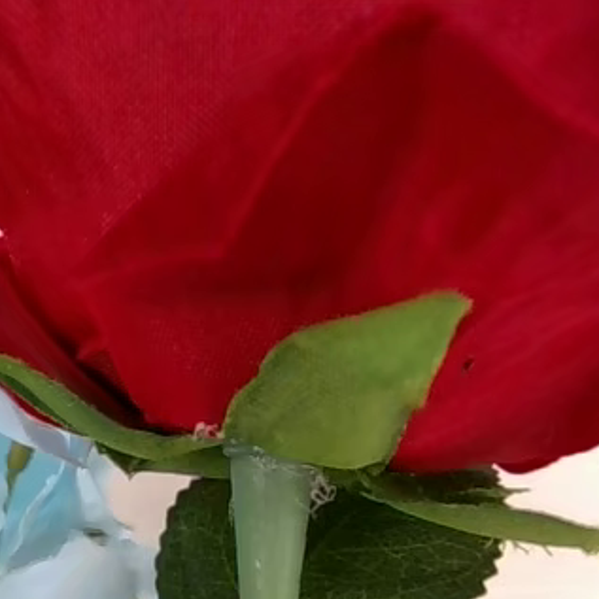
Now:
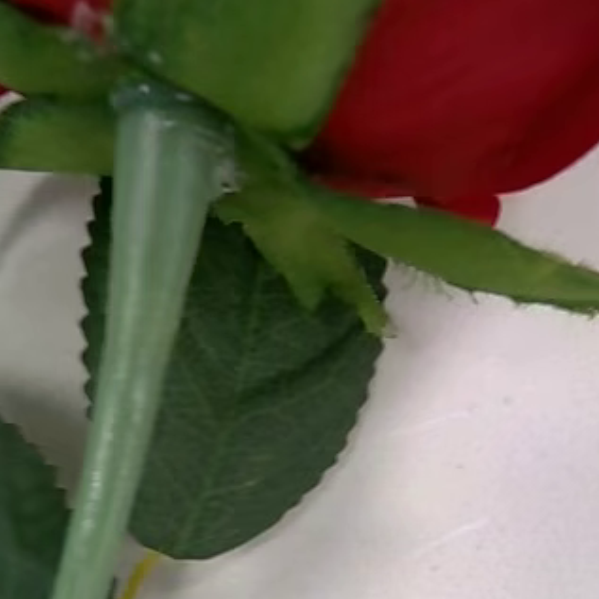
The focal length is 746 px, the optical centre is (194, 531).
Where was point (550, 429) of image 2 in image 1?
out of view
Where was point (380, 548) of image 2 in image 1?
out of view
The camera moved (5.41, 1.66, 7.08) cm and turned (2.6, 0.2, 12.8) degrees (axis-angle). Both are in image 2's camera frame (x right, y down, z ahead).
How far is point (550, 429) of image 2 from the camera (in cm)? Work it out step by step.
In image 1: out of view, so can't triangulate
Estimated depth ≈ 9.9 cm
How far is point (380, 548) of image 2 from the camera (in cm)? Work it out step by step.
In image 1: out of view, so can't triangulate
Estimated depth ≈ 10.2 cm
